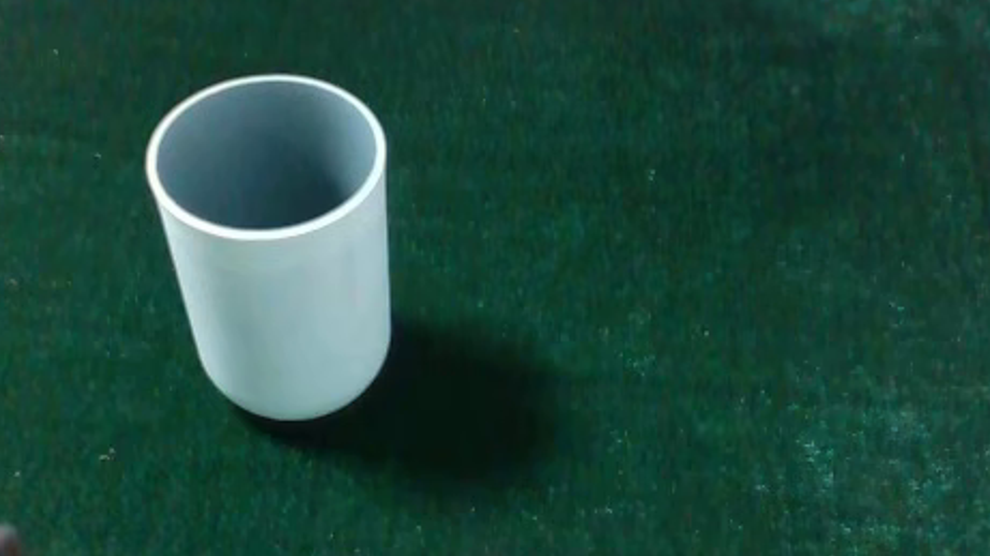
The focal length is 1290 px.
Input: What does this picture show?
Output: A plain, pale cylindrical container with an open top stands on a dark green, textured surface and casts a shadow.
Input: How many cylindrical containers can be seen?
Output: There is one cylindrical container.
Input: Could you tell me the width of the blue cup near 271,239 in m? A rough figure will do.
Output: 0.07 m
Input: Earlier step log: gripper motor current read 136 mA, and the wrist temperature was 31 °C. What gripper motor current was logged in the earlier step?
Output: 136 mA
